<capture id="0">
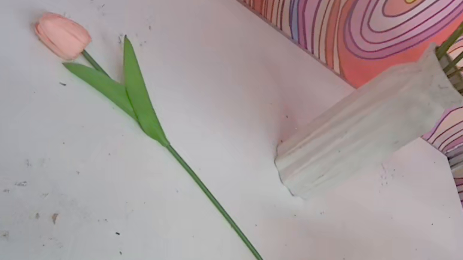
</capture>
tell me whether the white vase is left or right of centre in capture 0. right
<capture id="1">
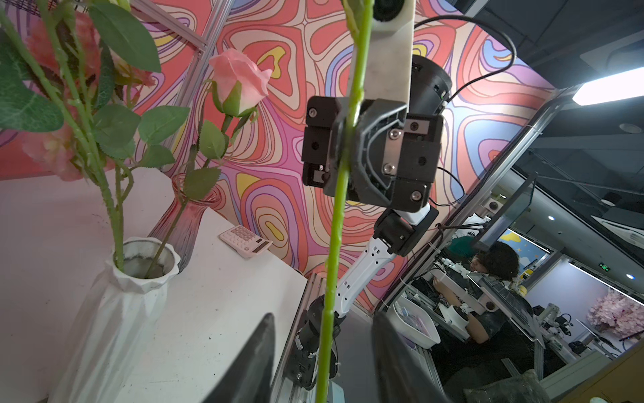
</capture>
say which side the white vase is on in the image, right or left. left
